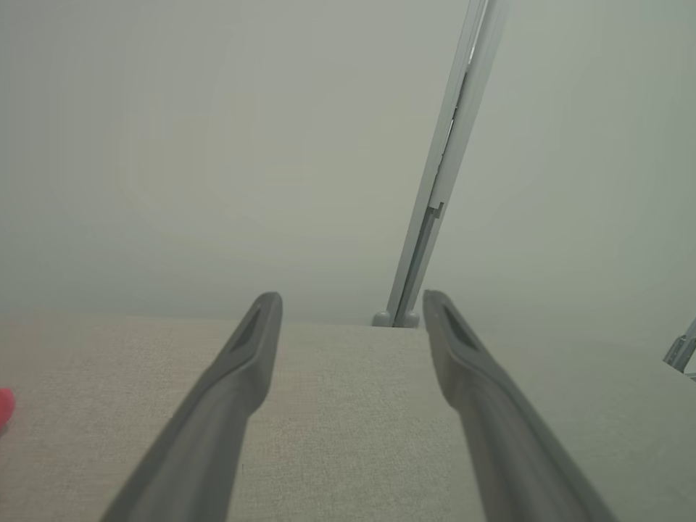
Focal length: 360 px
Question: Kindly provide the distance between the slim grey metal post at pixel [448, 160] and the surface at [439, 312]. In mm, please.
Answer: 677 mm

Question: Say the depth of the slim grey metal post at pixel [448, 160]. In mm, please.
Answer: 711 mm

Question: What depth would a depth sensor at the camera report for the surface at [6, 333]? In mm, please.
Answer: 357 mm

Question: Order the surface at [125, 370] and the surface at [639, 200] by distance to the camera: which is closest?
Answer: the surface at [125, 370]

